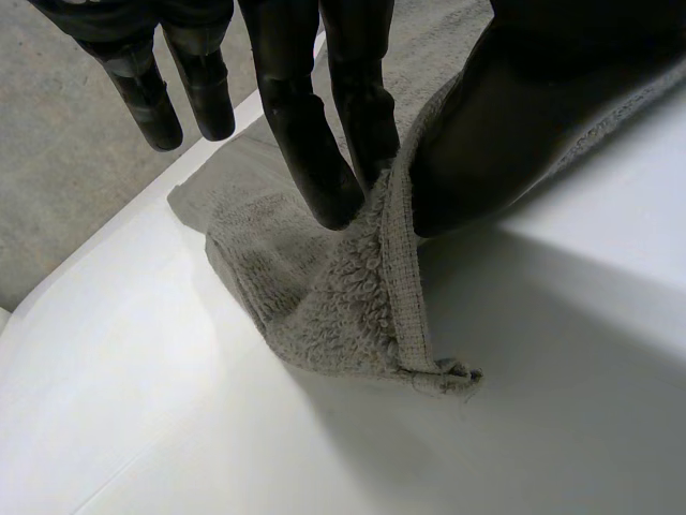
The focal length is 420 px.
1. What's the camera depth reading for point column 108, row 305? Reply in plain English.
Point column 108, row 305 sits about 37.3 cm away.
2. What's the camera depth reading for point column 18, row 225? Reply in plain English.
Point column 18, row 225 sits about 59.0 cm away.
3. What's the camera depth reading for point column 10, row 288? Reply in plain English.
Point column 10, row 288 sits about 61.1 cm away.
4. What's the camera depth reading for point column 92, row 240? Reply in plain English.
Point column 92, row 240 sits about 60.4 cm away.
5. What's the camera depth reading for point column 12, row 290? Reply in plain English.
Point column 12, row 290 sits about 61.3 cm away.
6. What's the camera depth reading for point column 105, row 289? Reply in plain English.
Point column 105, row 289 sits about 41.3 cm away.
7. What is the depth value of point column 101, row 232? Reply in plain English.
Around 60.8 cm.
